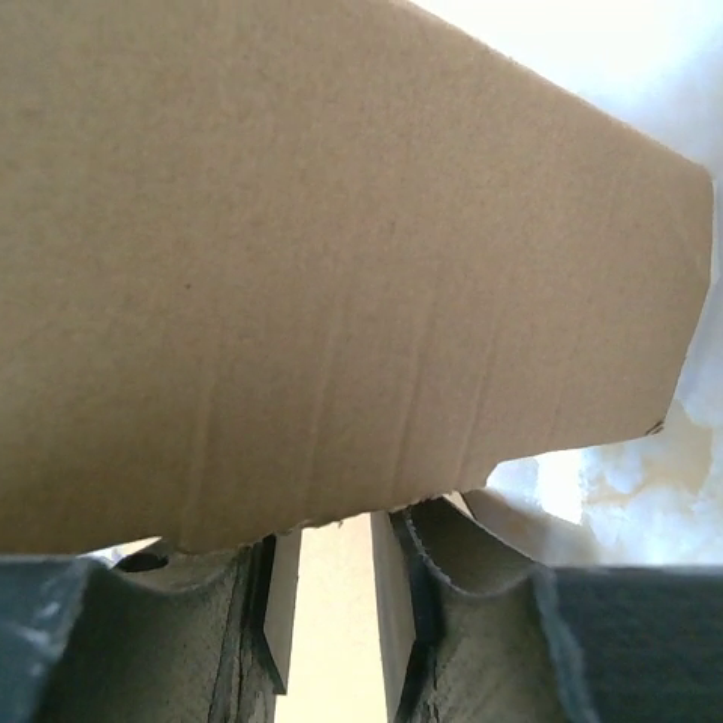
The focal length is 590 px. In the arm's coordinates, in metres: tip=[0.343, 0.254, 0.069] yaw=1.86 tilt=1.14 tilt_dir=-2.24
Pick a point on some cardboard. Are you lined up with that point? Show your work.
Cardboard: at (234, 271)
Going straight down, the gripper lands at: (471, 428)
Offset right in the image ≈ 0.054 m (measured in the arm's xy plane; from this camera angle, the point appears left of the landing spot)
Offset up in the image ≈ 0.034 m
Image right, in the arm's axes = (cos(yaw), sin(yaw)) = (cos(1.86), sin(1.86)) = (-0.285, 0.958)
Image up, in the arm's axes = (-sin(yaw), cos(yaw)) = (-0.958, -0.285)
Move = offset right × image right + offset up × image up = 0.054 × (-0.285, 0.958) + 0.034 × (-0.958, -0.285) = (-0.048, 0.042) m
Target = tip + move = (0.343, 0.254) + (-0.048, 0.042) = (0.295, 0.296) m
Distance to move = √((-0.048)² + 0.042²) = 0.064 m
Lined up (within 0.02 m)? 0.064 ≥ 0.02, so no
